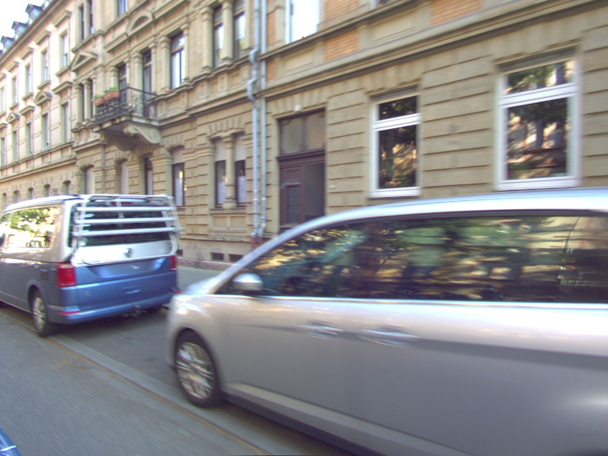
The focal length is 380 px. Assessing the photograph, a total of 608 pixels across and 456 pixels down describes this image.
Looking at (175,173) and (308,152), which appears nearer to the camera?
(308,152)

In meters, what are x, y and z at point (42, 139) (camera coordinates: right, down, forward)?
(-14.71, -4.82, 20.31)

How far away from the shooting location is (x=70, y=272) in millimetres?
4684

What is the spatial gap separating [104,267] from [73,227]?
2.14 feet

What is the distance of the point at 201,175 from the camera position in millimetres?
11242

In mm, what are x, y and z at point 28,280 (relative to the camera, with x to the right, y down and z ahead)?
(-3877, 719, 5075)

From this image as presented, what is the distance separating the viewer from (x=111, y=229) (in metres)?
4.89

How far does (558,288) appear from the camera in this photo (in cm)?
291

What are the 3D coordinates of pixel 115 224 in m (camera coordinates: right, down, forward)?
(-2.66, -0.05, 5.17)

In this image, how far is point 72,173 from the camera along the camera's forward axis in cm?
1770

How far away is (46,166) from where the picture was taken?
19287 mm

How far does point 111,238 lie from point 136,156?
9.88 m

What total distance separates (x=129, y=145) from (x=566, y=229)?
48.1 ft

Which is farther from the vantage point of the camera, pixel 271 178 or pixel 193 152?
pixel 193 152

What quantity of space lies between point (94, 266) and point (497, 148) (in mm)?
6582

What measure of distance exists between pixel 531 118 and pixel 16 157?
28580 mm

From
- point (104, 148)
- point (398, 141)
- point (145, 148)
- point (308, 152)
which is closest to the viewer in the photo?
point (308, 152)

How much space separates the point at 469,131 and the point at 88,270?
645cm

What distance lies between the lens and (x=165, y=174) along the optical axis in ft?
41.7

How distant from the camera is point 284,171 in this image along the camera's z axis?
9635 millimetres

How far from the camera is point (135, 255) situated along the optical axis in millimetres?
5253

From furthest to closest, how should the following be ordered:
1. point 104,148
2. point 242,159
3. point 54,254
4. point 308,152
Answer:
point 104,148, point 242,159, point 308,152, point 54,254

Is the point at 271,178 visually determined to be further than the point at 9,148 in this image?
No
